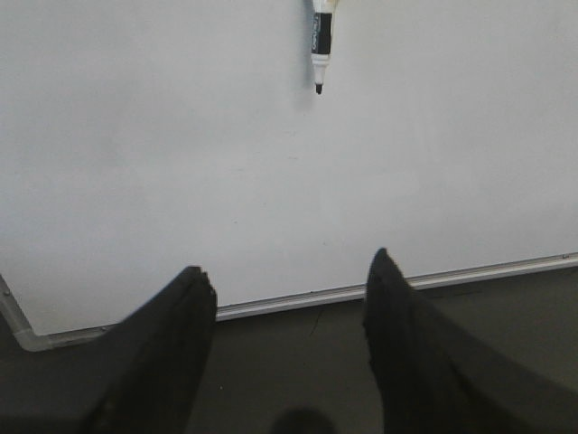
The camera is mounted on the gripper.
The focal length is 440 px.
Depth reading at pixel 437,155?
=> 39.6 cm.
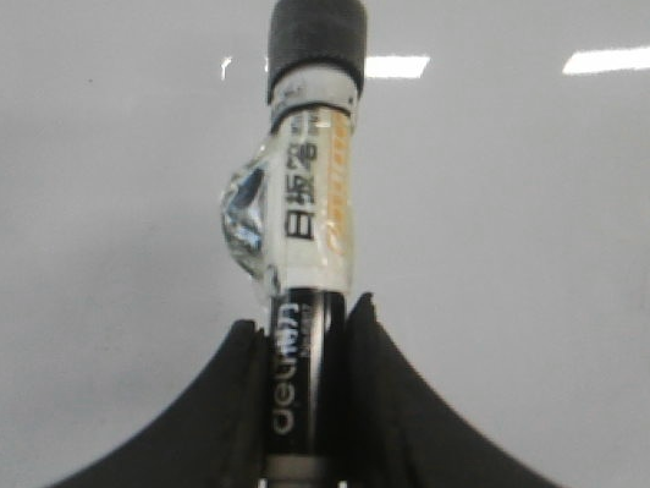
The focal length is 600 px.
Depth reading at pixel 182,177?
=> 23.3 cm.
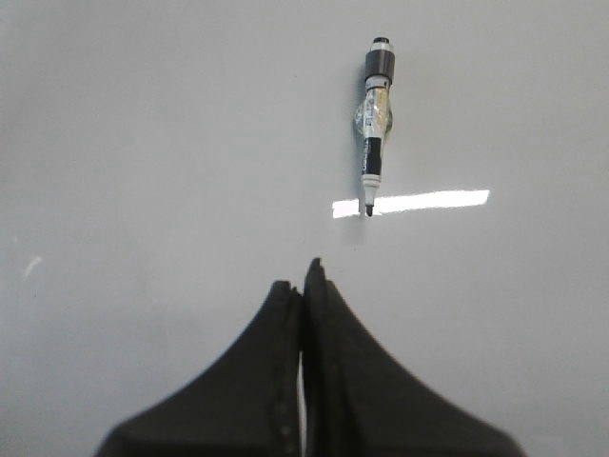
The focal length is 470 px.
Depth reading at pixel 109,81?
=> 38.1 cm.
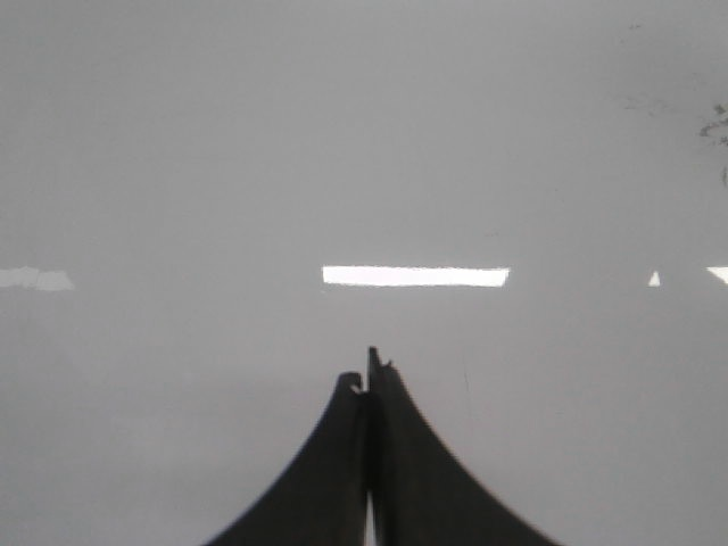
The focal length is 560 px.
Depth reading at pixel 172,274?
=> 37.2 cm.
